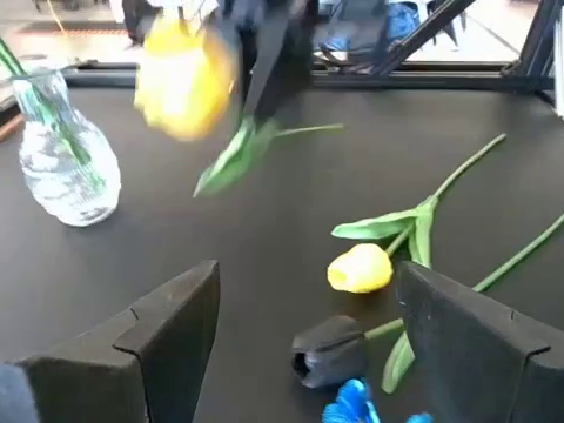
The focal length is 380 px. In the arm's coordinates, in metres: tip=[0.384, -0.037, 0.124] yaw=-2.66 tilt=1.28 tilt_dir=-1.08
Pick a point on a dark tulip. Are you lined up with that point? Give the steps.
Dark tulip: pixel (329, 346)
Spot straight below the gripper: below the picture
Offset right in the picture ≈ 0.014 m
Offset up in the picture ≈ 0.046 m
Picture right, in the arm's axes = (cos(yaw), sin(yaw)) = (cos(-2.66), sin(-2.66)) = (-0.886, -0.463)
Picture up, in the arm's axes = (-sin(yaw), cos(yaw)) = (0.463, -0.886)
Move = offset right × picture right + offset up × picture up = 0.014 × (-0.886, -0.463) + 0.046 × (0.463, -0.886) = (0.009, -0.047) m
Target = tip + move = (0.384, -0.037) + (0.009, -0.047) = (0.393, -0.084) m
Distance to move = √(0.009² + (-0.047)²) = 0.048 m
Lined up (within 0.02 m)? 0.048 ≥ 0.02, so no
